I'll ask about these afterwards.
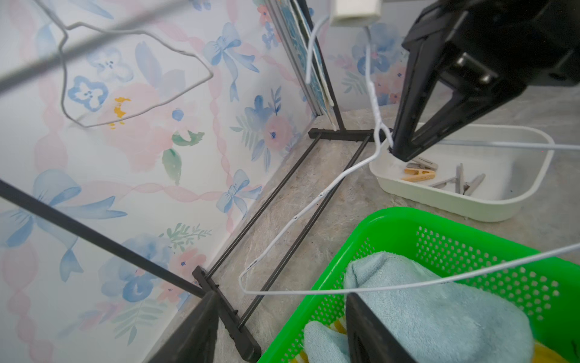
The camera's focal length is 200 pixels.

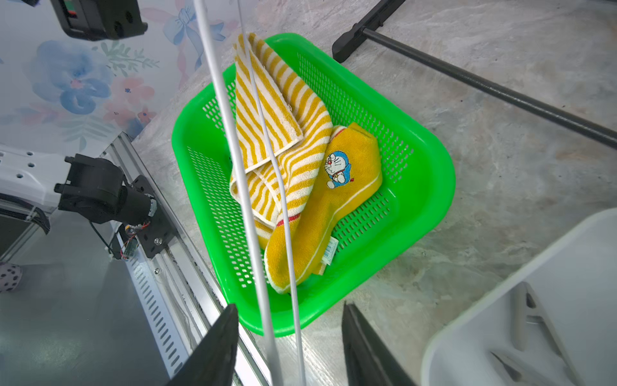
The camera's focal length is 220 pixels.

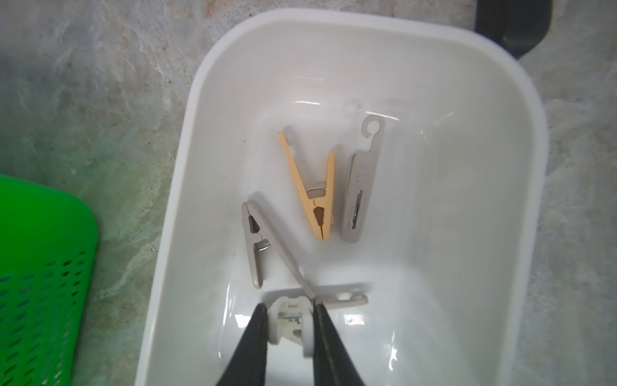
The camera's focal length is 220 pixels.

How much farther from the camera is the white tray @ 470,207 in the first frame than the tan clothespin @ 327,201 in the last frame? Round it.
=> 6 inches
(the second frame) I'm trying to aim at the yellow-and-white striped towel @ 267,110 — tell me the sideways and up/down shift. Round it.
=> left 2 inches, then up 2 inches
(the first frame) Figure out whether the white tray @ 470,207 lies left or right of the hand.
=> right
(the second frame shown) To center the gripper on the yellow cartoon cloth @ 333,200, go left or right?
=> right
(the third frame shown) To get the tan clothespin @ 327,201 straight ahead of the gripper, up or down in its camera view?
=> up
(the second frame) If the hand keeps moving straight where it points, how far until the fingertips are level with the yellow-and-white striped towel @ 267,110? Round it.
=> 10 inches
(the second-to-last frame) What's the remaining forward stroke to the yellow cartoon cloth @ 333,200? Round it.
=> 8 inches
